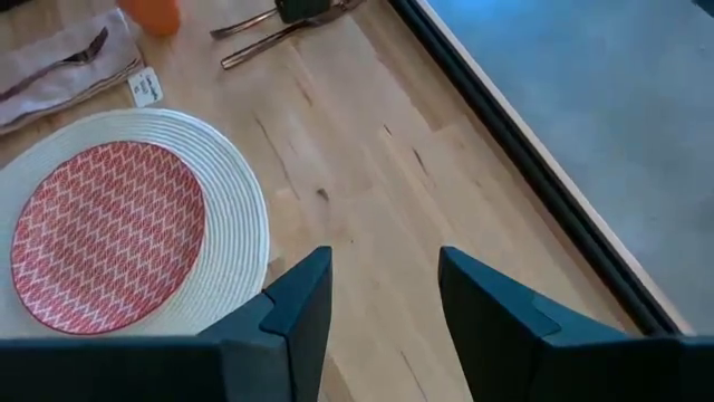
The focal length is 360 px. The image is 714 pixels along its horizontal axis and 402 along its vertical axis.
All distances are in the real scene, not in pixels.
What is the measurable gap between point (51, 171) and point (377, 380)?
0.445 metres

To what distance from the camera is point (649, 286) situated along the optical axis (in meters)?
0.353

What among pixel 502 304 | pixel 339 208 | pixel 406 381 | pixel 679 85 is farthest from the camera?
pixel 679 85

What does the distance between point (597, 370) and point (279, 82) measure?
0.464 metres

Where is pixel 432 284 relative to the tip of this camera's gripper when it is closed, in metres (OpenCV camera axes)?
(0.066, 0.066, 0.266)

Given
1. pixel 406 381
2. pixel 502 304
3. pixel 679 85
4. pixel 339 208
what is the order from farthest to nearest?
pixel 679 85, pixel 339 208, pixel 406 381, pixel 502 304

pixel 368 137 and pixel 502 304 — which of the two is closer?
pixel 502 304

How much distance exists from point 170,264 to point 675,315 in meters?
0.506

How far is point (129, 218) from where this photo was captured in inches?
15.70

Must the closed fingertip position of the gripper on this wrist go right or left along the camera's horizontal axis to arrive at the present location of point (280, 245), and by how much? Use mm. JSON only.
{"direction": "left", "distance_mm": 95}

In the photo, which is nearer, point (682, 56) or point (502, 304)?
point (502, 304)

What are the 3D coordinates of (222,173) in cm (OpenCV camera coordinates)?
(-15.6, -3.3, 41.7)

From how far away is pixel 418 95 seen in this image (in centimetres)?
44.2

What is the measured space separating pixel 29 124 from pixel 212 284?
332 mm

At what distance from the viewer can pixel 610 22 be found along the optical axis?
4.655 ft

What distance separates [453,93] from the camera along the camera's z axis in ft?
1.446

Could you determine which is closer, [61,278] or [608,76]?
[61,278]

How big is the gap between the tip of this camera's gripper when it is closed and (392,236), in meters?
0.285

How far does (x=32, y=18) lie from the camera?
510 mm

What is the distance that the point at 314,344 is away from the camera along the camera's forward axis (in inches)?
3.00

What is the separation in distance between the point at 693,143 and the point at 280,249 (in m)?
1.534

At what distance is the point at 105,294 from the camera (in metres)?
0.375

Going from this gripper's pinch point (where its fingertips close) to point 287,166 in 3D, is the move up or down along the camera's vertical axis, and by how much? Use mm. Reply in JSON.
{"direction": "up", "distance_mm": 60}

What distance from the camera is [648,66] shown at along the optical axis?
1349mm

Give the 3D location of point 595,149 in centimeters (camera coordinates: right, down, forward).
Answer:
(83.3, -18.7, 126.5)

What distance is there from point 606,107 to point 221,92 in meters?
1.388

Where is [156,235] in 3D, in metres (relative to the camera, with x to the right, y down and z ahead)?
(-0.217, 0.035, 0.390)
